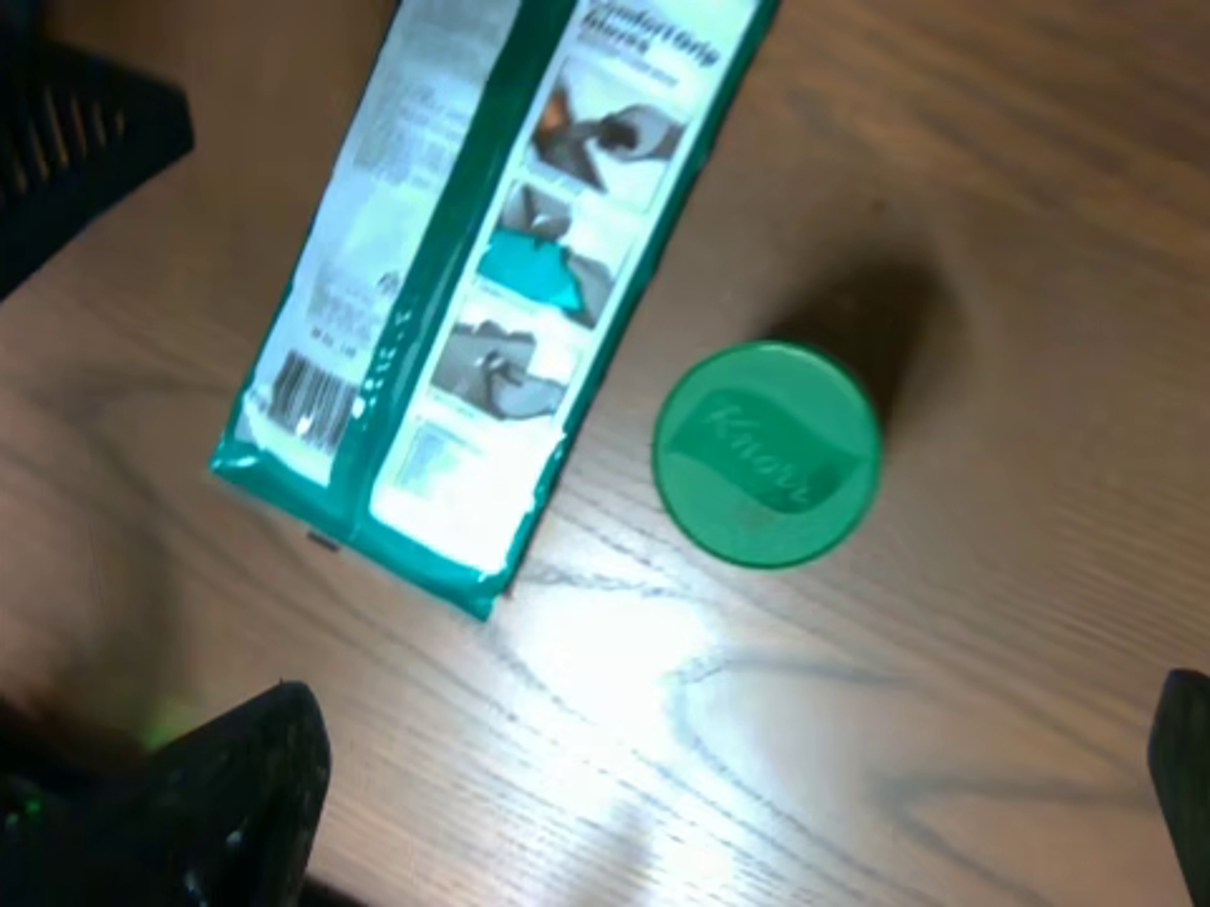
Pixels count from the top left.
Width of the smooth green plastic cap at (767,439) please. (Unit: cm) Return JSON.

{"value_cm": 6.4}

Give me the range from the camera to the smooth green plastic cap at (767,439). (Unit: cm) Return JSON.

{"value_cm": 23.1}

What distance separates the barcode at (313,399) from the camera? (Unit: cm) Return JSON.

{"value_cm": 32.9}

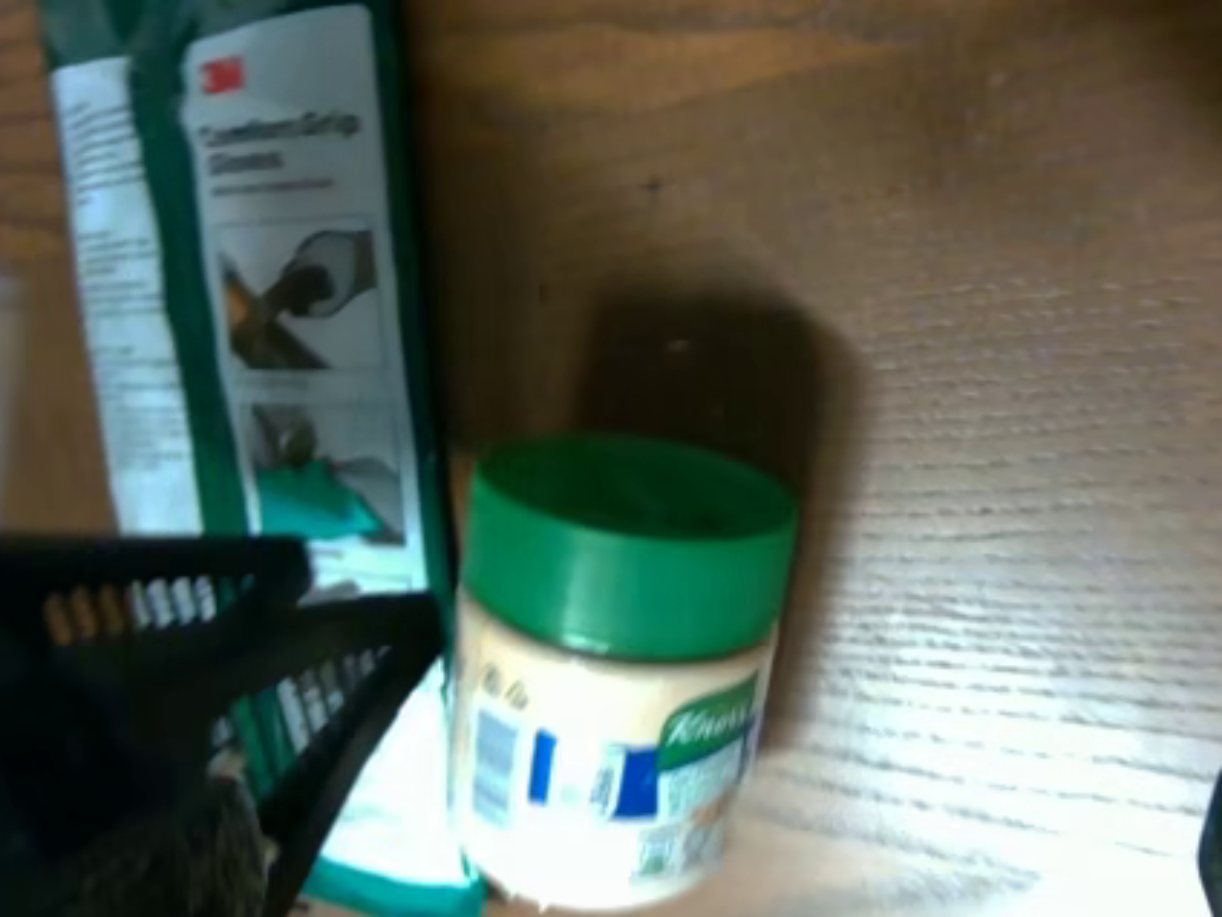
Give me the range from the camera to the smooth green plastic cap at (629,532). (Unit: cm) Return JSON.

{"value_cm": 16.2}

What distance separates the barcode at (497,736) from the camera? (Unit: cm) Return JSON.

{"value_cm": 17.5}

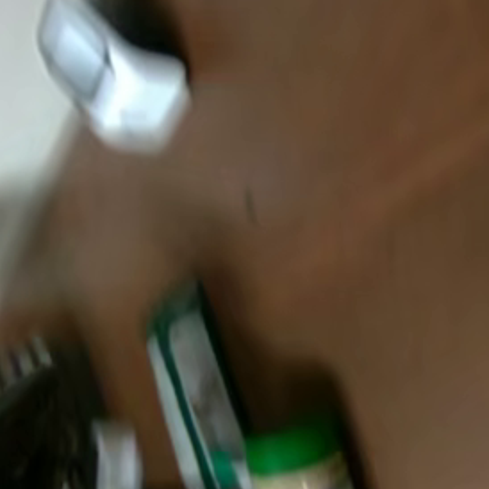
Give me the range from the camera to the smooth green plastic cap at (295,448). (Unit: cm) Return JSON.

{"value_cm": 39.4}

